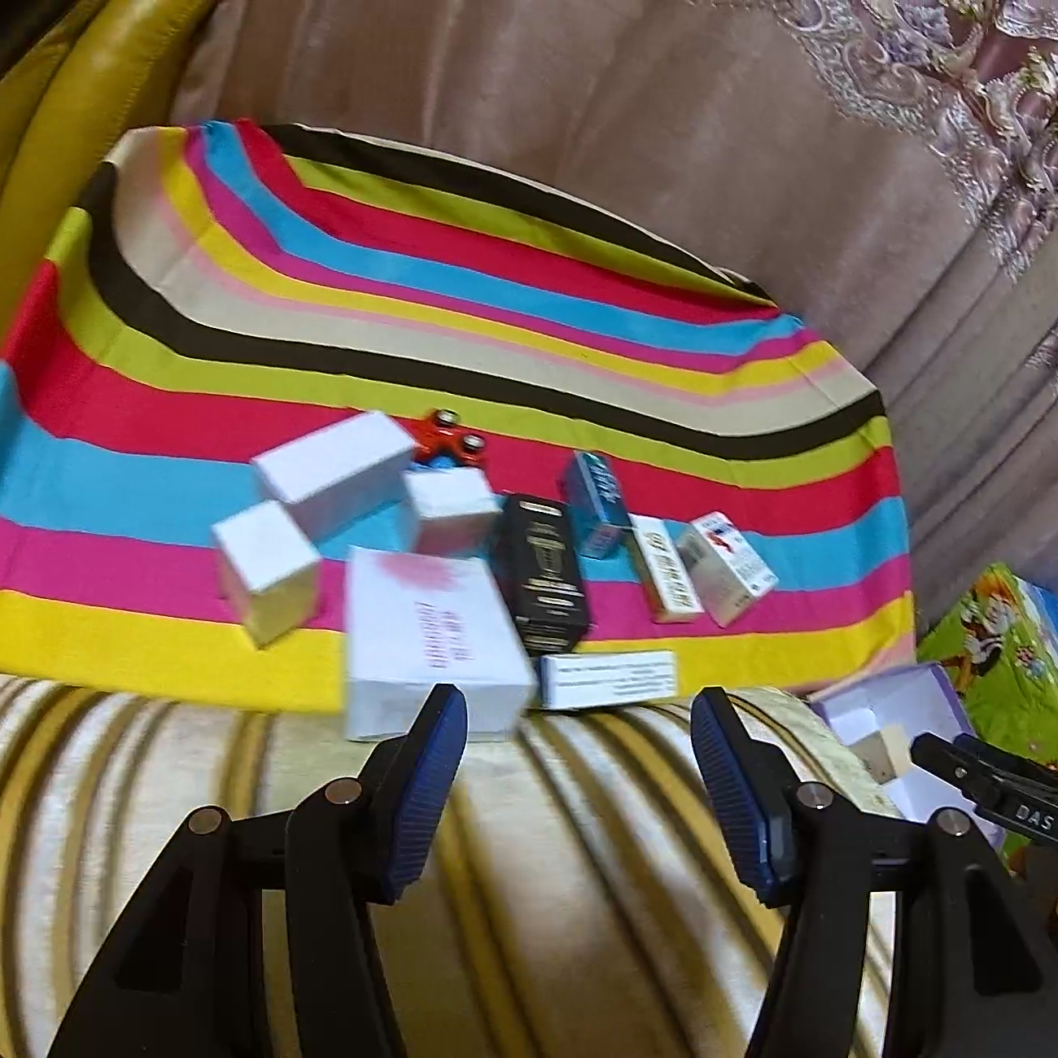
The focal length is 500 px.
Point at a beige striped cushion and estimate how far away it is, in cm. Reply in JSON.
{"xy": [584, 854], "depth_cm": 13.8}
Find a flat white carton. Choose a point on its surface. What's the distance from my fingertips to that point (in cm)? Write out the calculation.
Where the fingertips would meet: at (574, 694), depth ≈ 13.1 cm
Flat white carton: at (608, 677), depth ≈ 22.5 cm
Forward = object depth − fingertip depth = 22.5 − 13.1 = 9.4 cm
Right of the fingertips ≈ 1.5 cm
Down from the fingertips ≈ 1.7 cm
Total distance = √(forward² + right² + down²) = √(9.4² + 1.5² + 1.7²) = 9.7 cm
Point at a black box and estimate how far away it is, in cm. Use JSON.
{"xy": [544, 572], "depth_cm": 24.4}
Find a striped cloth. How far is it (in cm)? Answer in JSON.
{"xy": [436, 268], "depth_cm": 50.9}
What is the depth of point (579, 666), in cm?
21.8
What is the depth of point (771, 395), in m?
0.596
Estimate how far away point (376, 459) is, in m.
0.237
